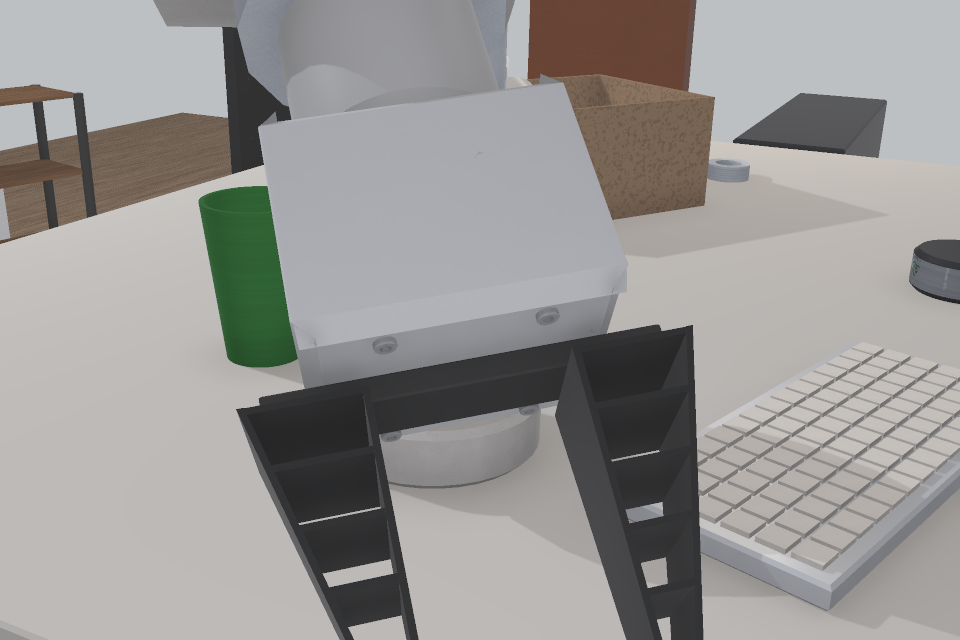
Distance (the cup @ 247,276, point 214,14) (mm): 393
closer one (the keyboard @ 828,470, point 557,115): point 557,115
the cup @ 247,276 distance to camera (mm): 692
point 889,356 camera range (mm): 718
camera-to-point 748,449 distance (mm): 586
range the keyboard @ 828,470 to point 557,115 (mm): 393
